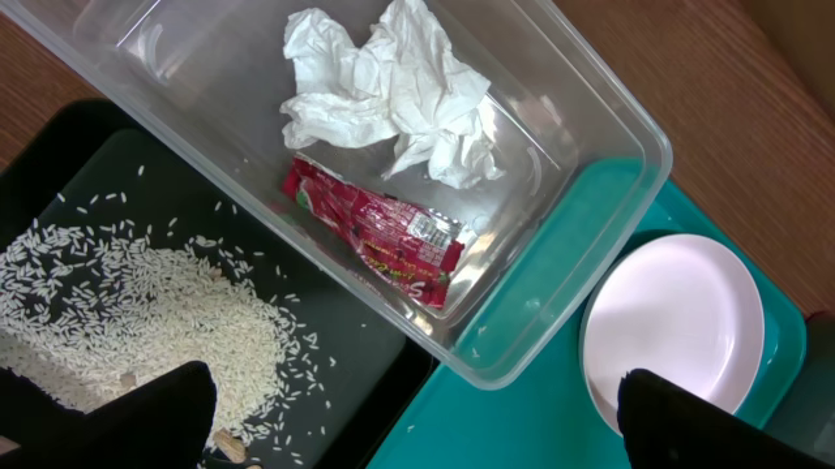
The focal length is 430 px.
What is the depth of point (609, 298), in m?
0.353
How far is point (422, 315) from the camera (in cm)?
31.9
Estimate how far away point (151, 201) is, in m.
0.280
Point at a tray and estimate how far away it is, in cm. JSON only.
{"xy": [529, 425], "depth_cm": 35.5}
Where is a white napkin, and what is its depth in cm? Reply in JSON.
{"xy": [384, 90], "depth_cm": 26.2}
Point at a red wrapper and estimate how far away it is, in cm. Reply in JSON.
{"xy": [398, 235], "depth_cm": 30.4}
